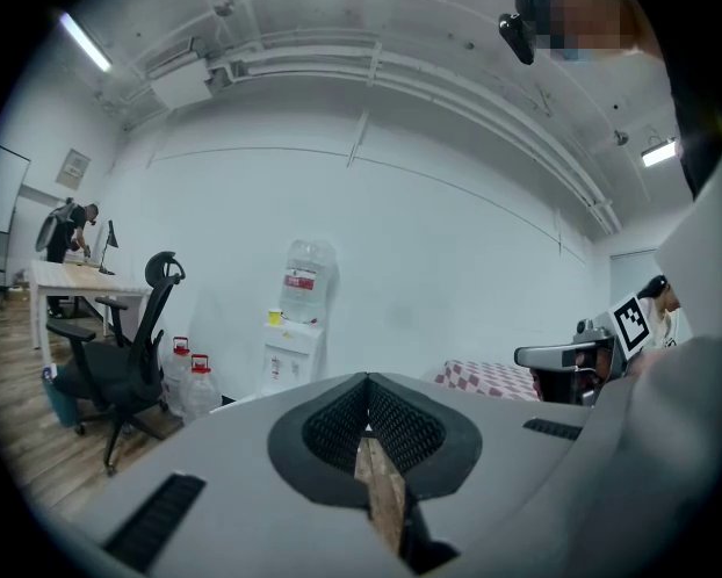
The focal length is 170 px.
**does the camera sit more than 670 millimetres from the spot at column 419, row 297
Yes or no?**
Yes

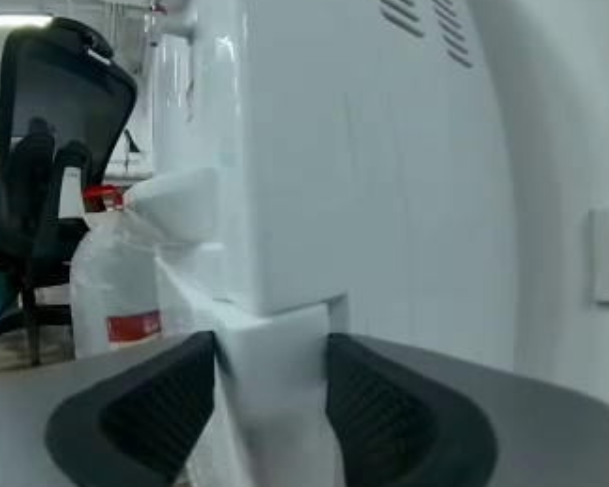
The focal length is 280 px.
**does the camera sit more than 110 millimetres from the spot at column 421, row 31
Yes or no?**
Yes

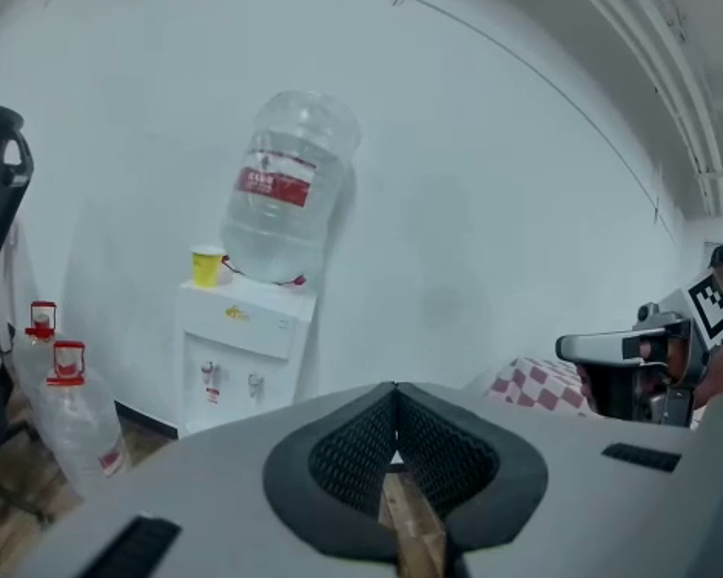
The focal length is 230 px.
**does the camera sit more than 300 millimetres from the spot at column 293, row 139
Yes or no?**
Yes

